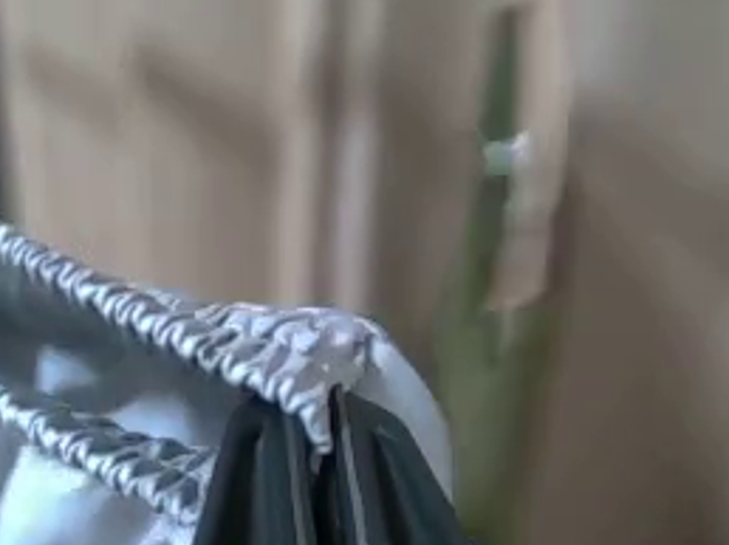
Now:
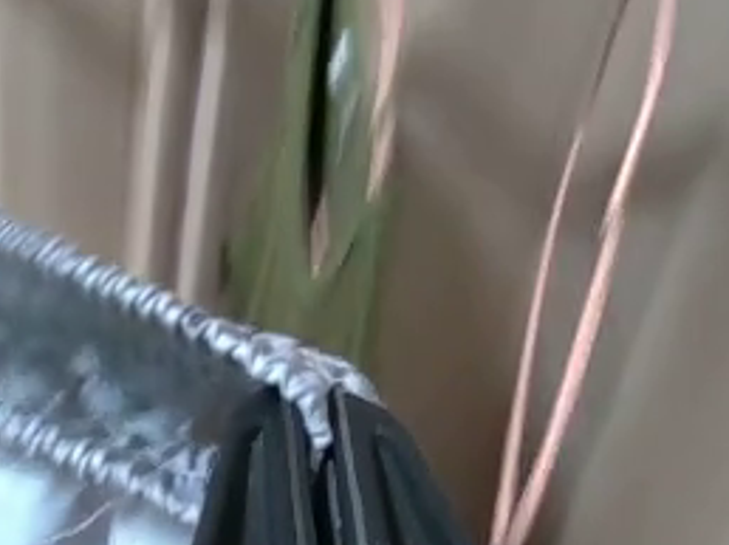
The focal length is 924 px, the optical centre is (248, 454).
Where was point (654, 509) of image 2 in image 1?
out of view
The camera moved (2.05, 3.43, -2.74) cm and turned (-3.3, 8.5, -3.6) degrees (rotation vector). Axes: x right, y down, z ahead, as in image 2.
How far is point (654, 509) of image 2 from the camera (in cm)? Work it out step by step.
Match in image 1: out of view, so can't triangulate
Estimated depth ~ 63.5 cm
